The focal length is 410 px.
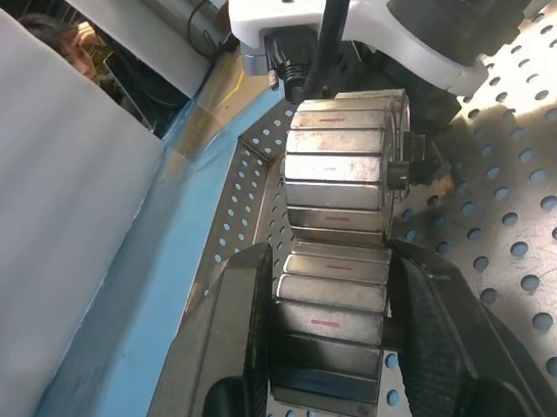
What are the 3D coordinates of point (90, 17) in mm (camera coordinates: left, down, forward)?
(385, -391, 829)

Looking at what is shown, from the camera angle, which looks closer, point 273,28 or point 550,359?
point 550,359

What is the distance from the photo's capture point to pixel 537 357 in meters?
0.123

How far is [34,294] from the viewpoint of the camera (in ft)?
1.817

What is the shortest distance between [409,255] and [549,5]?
20.6 cm

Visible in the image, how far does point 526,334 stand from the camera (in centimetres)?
12.9

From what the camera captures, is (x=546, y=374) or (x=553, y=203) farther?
(x=553, y=203)

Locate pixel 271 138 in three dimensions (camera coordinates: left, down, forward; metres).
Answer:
(0.006, -0.064, 0.366)

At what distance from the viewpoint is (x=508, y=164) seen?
0.565 feet

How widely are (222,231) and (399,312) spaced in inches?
9.13

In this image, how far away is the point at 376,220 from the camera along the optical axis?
85 millimetres

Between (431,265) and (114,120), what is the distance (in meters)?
0.810

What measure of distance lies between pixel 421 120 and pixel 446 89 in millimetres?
23

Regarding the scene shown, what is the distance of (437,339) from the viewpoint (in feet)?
0.205

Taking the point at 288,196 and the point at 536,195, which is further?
the point at 536,195

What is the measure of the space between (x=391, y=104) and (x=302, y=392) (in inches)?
2.65

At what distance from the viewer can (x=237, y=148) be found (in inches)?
14.27

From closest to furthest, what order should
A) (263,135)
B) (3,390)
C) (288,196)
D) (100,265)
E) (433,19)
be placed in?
1. (288,196)
2. (433,19)
3. (263,135)
4. (3,390)
5. (100,265)

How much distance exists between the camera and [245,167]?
1.180ft

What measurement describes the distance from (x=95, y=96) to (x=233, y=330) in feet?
2.692

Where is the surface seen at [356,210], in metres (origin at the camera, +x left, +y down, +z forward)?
(-0.017, 0.000, 0.086)

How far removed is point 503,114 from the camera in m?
0.190

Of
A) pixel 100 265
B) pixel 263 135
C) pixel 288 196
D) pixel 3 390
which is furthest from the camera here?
pixel 100 265
